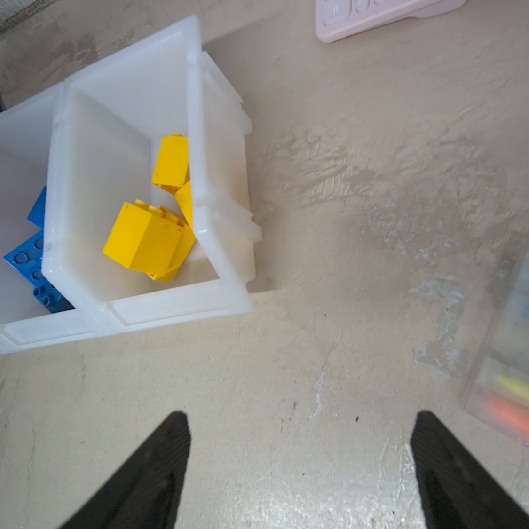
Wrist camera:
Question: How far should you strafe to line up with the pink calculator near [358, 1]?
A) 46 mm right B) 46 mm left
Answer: A

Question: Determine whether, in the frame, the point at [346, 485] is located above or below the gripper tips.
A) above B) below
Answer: B

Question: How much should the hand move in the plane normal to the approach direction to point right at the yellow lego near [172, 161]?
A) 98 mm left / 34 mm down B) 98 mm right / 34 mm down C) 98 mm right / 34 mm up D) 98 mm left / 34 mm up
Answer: D

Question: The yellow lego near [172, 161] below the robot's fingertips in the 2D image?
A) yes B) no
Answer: B

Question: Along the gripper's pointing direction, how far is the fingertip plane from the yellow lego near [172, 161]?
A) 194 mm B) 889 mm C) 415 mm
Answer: A

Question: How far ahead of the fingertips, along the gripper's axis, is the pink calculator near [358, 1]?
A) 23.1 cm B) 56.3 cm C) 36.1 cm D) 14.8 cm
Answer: A

